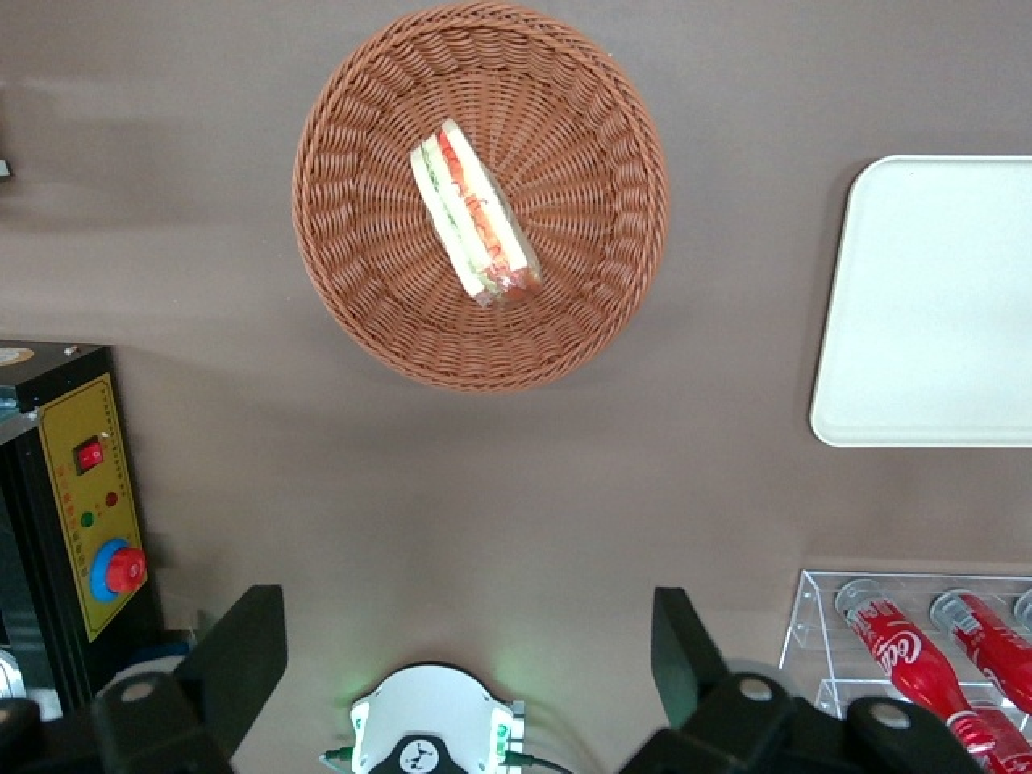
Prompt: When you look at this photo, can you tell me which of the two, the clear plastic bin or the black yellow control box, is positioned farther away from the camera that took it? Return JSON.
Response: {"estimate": "clear plastic bin"}

